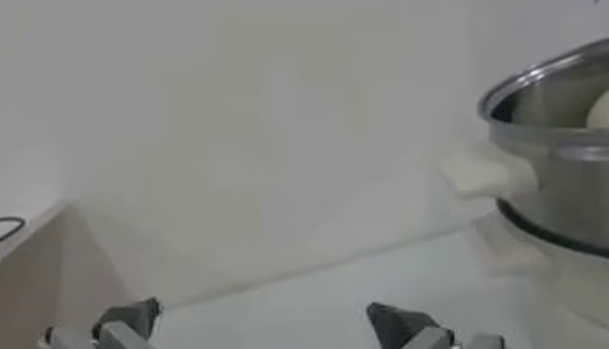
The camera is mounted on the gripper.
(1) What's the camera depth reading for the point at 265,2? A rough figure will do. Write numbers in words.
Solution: Sixty-five centimetres.
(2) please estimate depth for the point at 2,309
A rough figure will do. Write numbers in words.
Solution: Seventy-five centimetres.
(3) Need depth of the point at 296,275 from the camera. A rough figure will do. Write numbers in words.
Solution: Seventy-three centimetres.
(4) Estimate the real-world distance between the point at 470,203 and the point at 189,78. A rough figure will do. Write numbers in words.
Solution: Thirty-nine centimetres.
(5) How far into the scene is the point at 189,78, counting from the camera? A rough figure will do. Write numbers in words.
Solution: Sixty-seven centimetres.
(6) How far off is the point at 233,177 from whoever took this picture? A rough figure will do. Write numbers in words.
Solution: Seventy centimetres.
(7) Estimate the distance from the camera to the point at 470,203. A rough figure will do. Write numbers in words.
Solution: Seventy-one centimetres.
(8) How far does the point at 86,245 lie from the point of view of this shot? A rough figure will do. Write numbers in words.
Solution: Seventy-two centimetres.
